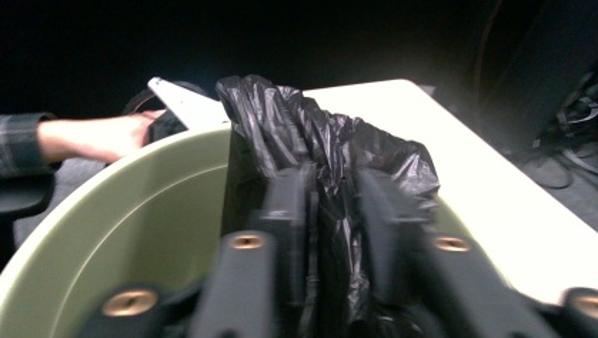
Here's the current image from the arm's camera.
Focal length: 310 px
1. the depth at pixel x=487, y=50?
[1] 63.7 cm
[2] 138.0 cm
2
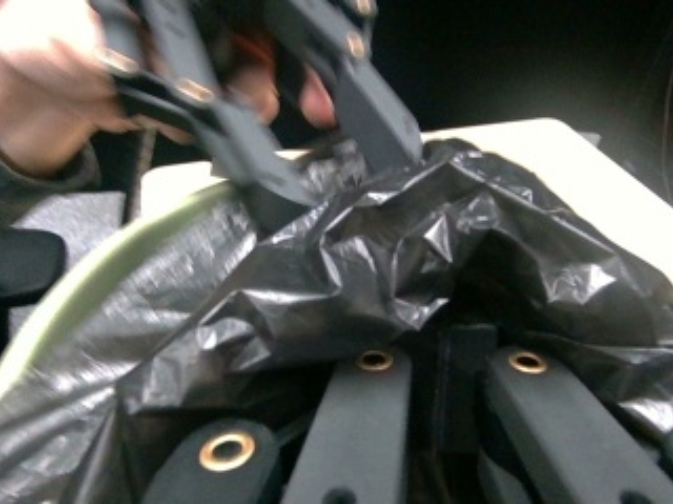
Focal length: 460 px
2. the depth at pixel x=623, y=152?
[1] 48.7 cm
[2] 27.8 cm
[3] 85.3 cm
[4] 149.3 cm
4
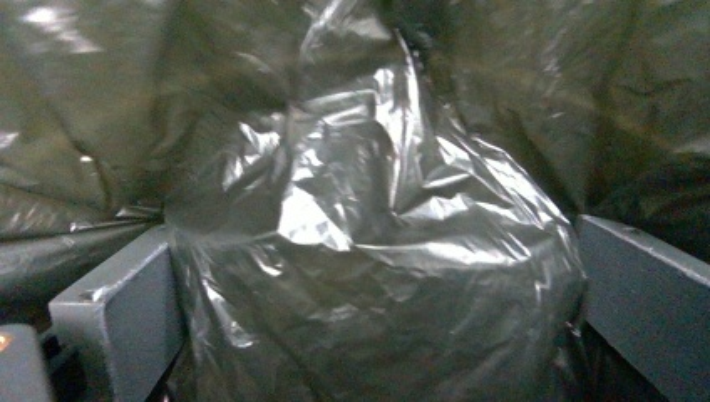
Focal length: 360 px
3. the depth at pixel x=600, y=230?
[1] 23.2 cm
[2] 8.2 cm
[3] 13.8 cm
2
